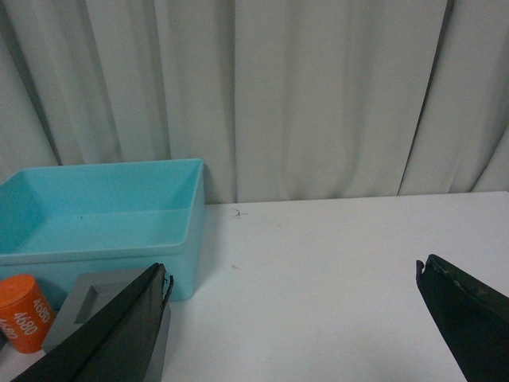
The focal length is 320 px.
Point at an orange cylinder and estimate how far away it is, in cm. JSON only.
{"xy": [24, 311], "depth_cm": 33.1}
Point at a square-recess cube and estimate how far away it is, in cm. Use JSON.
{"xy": [96, 298], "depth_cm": 33.8}
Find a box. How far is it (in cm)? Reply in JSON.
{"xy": [104, 210], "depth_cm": 59.1}
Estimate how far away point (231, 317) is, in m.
0.393
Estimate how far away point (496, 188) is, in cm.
63.1
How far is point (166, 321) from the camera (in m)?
0.372
